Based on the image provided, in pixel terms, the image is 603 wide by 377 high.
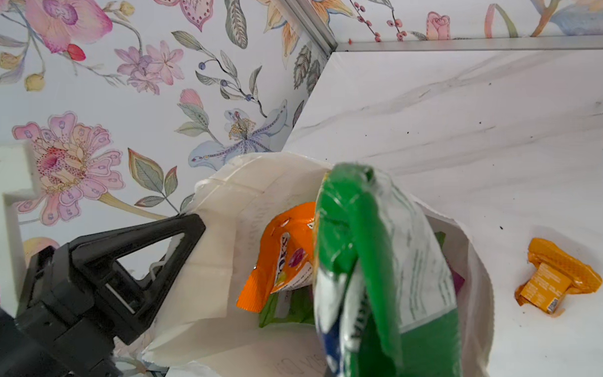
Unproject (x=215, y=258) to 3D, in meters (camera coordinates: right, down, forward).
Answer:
(-0.068, 0.054, 0.287)

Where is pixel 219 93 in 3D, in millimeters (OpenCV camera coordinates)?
(-146, -166, 659)

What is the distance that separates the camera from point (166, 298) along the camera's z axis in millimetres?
261

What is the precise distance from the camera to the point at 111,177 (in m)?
0.585

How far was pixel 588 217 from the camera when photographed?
1.051 ft

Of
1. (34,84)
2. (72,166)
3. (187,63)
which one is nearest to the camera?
(34,84)

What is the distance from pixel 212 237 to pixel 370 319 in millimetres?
228

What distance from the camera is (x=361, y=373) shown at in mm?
74

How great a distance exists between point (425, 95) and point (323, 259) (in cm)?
51.4

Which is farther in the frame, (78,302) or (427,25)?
(427,25)

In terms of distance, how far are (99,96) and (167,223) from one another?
384 millimetres

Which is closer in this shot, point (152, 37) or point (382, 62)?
point (152, 37)

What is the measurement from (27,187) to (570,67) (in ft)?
1.824

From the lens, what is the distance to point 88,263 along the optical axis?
0.737 ft

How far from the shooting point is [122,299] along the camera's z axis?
240 millimetres

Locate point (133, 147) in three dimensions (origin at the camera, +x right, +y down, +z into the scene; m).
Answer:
(-0.267, -0.061, 0.594)

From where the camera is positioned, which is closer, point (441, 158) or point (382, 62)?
point (441, 158)

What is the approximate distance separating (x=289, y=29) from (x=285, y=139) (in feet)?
0.698

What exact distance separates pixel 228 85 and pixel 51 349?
1.752 ft

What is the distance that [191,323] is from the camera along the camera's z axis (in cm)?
27.3

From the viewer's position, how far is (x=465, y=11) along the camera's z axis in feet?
1.624

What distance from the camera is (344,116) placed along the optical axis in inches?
24.81

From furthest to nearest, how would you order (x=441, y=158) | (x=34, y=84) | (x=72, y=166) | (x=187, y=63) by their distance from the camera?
(x=187, y=63), (x=72, y=166), (x=34, y=84), (x=441, y=158)
